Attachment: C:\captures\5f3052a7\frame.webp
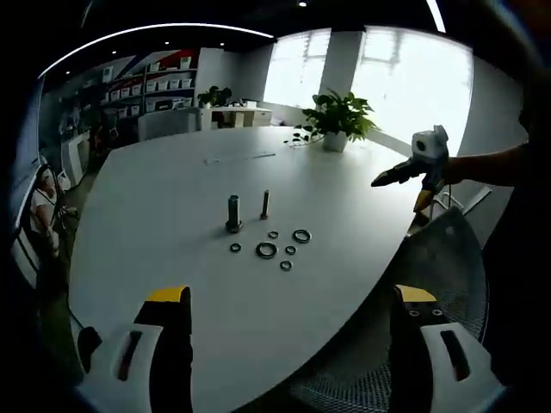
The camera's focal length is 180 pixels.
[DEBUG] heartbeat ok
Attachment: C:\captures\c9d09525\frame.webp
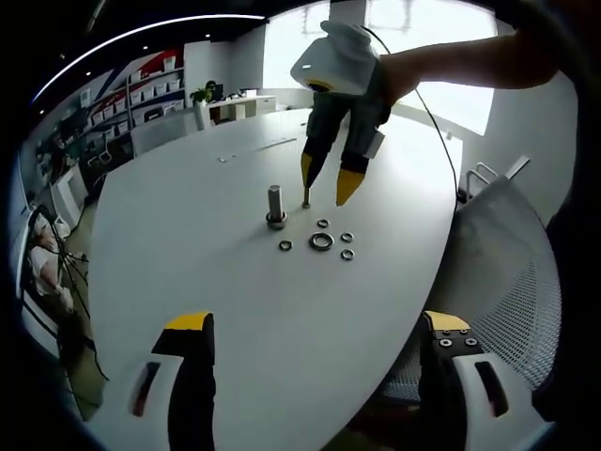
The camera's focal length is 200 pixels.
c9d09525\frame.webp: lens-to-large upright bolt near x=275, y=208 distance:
1.0 ft
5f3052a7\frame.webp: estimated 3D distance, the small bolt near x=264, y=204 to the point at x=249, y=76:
15.8 ft
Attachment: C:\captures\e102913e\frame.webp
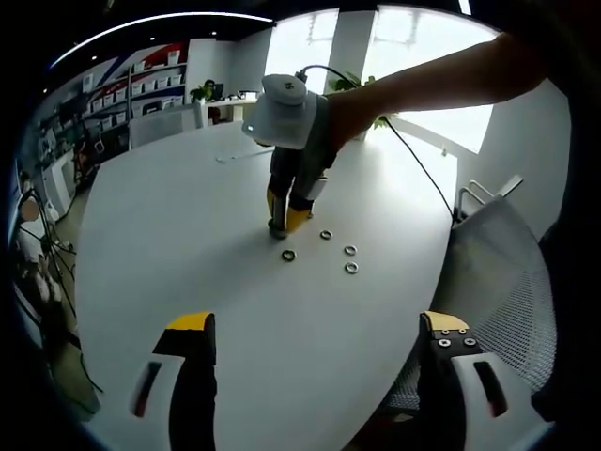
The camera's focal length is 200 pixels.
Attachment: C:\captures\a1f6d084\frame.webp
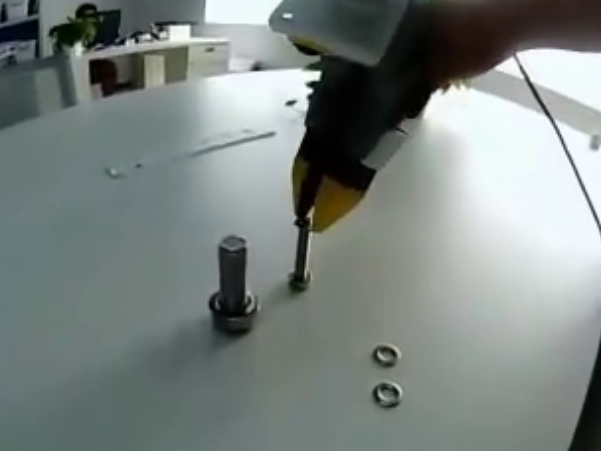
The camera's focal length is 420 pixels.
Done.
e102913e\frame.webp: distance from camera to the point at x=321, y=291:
0.8 ft
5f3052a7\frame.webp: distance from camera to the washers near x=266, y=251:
0.9 ft
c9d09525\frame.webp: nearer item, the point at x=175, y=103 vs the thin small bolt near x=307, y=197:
the thin small bolt near x=307, y=197
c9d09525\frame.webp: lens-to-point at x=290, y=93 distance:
9.8 ft
